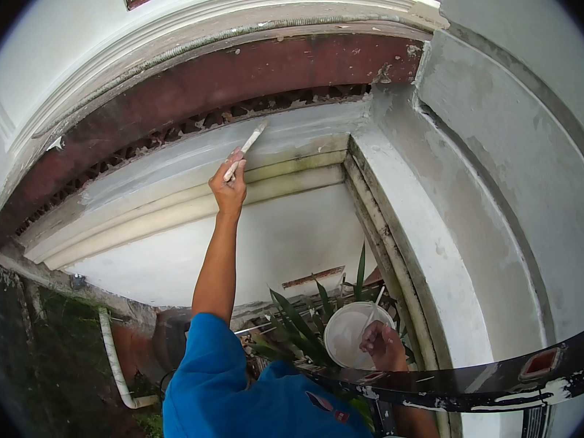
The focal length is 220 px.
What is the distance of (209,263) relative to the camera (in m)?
0.411

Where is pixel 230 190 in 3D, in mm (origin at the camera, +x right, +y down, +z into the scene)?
(-119, -55, 422)

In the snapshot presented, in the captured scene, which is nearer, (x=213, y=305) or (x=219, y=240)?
(x=213, y=305)

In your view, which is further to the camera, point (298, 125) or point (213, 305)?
point (298, 125)

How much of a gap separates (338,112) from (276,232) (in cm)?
69.7

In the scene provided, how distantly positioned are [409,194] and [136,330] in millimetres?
2100

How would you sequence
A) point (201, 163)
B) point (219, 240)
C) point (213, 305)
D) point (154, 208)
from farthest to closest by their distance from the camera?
point (154, 208)
point (201, 163)
point (219, 240)
point (213, 305)

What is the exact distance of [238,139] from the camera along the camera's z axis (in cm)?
56.3

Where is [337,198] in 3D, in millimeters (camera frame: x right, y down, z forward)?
(194, -88, 946)

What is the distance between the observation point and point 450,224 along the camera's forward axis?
392 mm

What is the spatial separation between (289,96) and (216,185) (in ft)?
0.966

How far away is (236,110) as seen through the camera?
0.539 m

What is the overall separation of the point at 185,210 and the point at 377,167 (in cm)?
63.3

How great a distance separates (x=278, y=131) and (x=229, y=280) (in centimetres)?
40.6

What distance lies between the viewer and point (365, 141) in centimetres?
55.9

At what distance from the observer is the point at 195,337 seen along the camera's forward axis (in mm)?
292

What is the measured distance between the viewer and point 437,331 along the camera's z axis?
339 millimetres

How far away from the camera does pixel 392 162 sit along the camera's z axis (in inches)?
20.08

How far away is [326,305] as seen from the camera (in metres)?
0.932

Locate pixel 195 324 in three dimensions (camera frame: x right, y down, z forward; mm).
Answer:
(-166, 179, 326)

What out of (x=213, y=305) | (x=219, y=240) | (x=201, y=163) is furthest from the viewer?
(x=201, y=163)

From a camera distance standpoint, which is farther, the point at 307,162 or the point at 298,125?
the point at 307,162

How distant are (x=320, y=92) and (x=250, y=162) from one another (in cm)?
27.1
